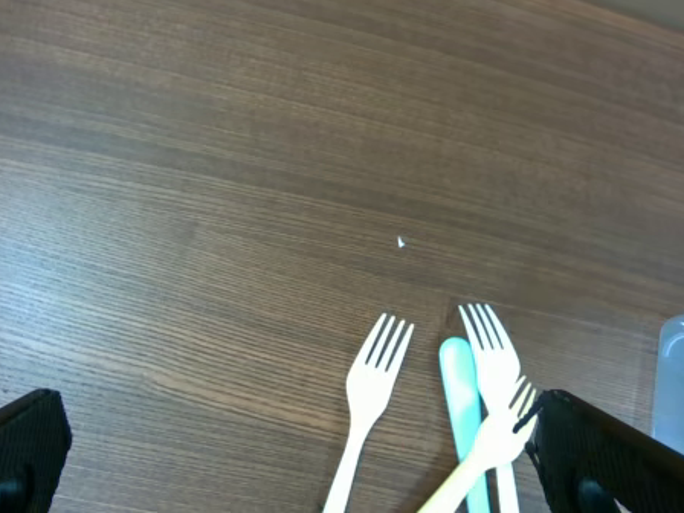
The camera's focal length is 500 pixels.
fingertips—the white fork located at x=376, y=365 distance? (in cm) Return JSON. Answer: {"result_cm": 21}
